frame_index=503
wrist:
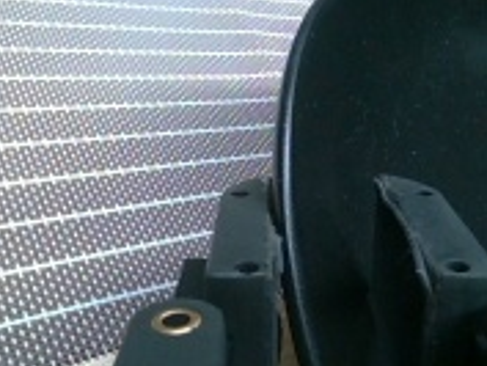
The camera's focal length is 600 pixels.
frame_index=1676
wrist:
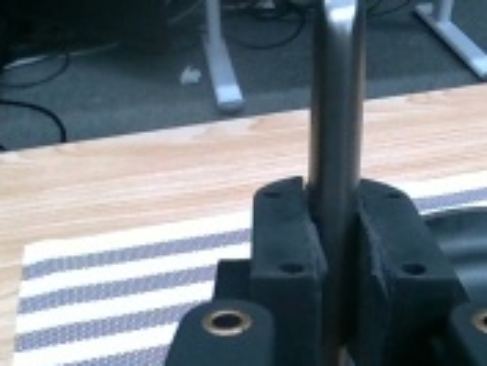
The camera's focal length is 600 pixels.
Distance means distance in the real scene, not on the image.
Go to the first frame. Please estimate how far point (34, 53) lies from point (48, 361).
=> 0.100 metres.
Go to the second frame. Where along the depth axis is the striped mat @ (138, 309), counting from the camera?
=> 0.298 metres.
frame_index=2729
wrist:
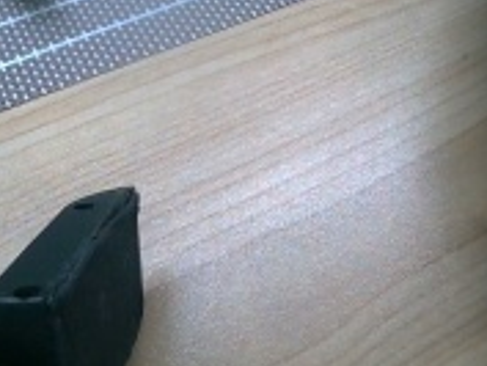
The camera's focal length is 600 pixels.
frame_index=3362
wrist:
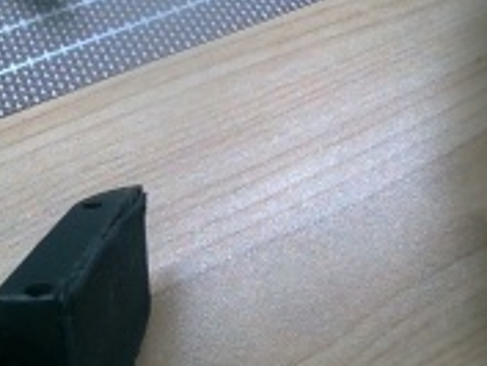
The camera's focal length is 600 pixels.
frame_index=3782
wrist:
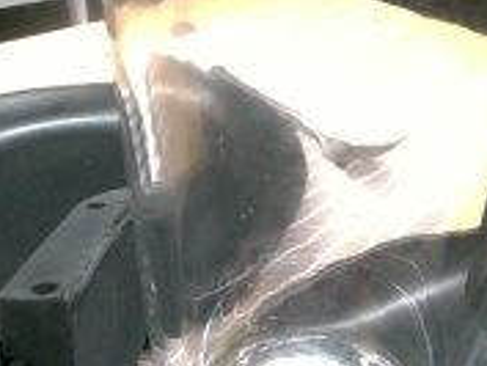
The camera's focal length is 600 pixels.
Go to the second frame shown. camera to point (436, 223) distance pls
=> 0.298 metres.
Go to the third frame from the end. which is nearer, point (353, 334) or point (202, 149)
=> Point (353, 334).
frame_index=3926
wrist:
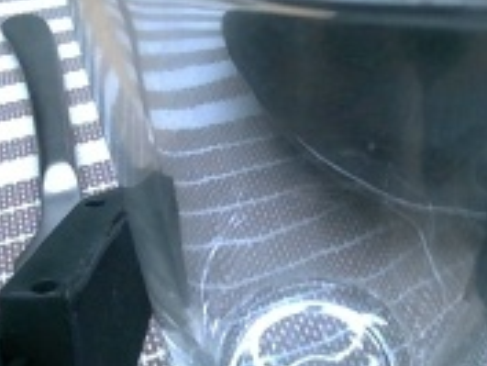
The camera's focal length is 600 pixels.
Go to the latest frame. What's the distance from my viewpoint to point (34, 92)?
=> 0.216 metres.
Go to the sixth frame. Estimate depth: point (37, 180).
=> 0.187 metres.
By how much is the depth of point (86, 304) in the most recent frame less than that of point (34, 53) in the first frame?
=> 0.117 metres.
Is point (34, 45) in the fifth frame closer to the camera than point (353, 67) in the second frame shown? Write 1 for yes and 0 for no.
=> 0
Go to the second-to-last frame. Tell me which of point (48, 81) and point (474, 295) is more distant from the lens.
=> Point (48, 81).
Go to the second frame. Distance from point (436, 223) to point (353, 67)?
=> 0.227 metres.
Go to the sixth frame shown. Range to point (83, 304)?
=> 0.069 metres.
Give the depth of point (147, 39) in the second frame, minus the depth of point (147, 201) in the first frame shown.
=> 1.440 metres.
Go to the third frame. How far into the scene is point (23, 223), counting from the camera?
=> 0.115 metres.
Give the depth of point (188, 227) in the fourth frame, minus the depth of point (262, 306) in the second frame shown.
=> 0.040 metres.
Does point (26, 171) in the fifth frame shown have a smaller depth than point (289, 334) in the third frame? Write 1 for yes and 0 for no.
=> 0
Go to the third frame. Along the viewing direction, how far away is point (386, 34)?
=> 0.141 metres.
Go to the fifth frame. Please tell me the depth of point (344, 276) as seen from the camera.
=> 0.068 metres.
